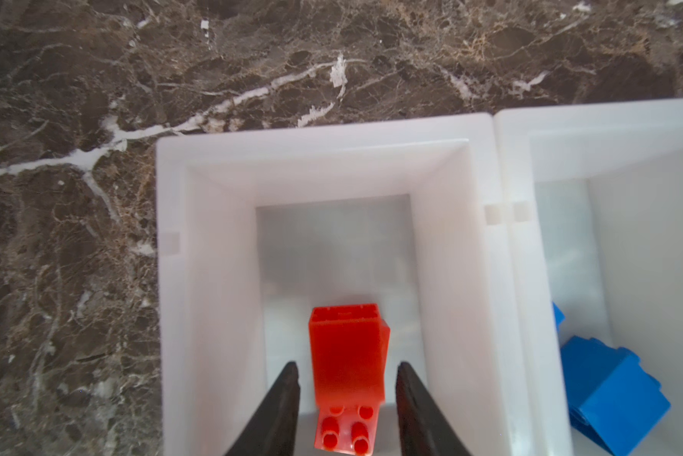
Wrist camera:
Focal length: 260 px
**If the blue brick near (617,401) and the small red lego near (349,330) were accidentally swapped, on which side of the blue brick near (617,401) would the small red lego near (349,330) then be, right or left?**
right

**Which way should the blue brick near (617,401) slide to get closer to the centre of the photo, right or left?**
left

